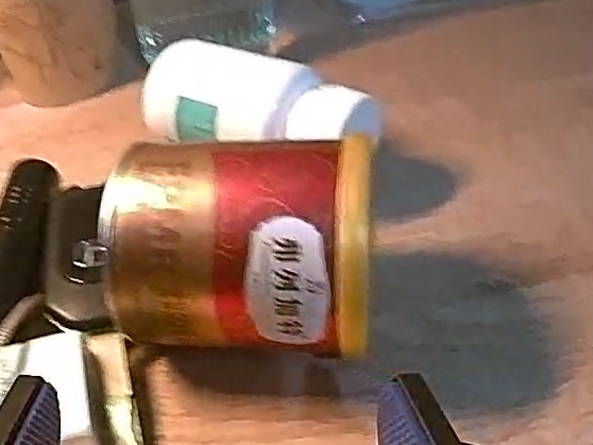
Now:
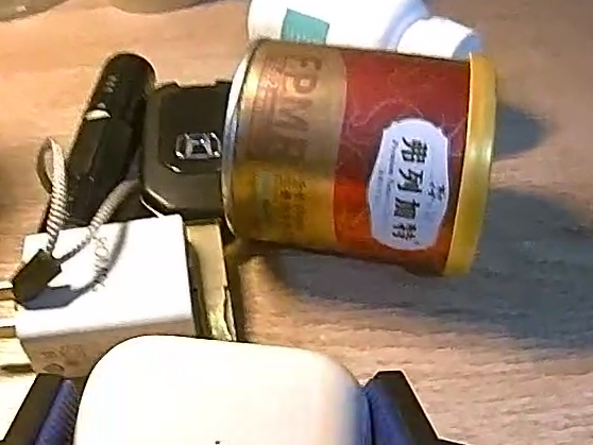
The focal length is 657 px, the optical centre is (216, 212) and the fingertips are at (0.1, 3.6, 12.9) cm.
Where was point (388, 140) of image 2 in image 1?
[259, 242]
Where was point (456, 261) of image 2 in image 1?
[350, 347]
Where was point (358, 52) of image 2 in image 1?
[228, 150]
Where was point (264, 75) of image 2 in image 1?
[135, 188]
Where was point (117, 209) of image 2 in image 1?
[18, 329]
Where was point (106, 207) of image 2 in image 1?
[6, 328]
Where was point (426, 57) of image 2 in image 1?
[300, 143]
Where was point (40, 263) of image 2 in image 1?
out of view
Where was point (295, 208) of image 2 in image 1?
[180, 317]
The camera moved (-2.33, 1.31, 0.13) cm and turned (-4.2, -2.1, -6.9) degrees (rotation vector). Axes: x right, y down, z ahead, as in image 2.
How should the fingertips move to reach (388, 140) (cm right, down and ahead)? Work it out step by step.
Match in image 1: (259, 242)
Lens distortion: small
Corrected for the turn = (259, 242) rotated by (4.2, 2.1, 6.9) degrees = (282, 200)
Shift in x = 282 - 388 = -106 px
Pixels from centre = 282 - 216 = 66 px
Depth = (focal length * move right - pixels from centre * move ahead) / shift = (657 * (-2.33) - 66 * 0.13) / (-106) = (-1530.81 - 8.58) / (-106) = -1539.39 / (-106) = 14.5 cm
Right of the camera = (x - centre x) * depth / focal length = (388 - 216) * 14.5 / 657 = 3.8 cm
Down from the camera = (y - centre y) * depth / focal length = (140 - 212) * 14.5 / 657 = -1.6 cm
Offset = (right, down, depth) - fingertips = (3.8, -1.6, 14.5) - (0.1, 3.6, 12.9) = (3.7, -5.2, 1.6) cm
If I closed now, would that point be between the fingertips? no
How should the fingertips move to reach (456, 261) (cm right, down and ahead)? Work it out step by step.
Match in image 1: (350, 347)
Lens distortion: too large to triangulate
Depth by eye ~ 14.5 cm
Right of the camera ~ 5.6 cm
Down from the camera ~ 1.1 cm
Offset = (right, down, depth) - fingertips = (5.6, 1.1, 14.5) - (0.1, 3.6, 12.9) = (5.5, -2.5, 1.6) cm
If I closed now, would that point be between the fingertips? no
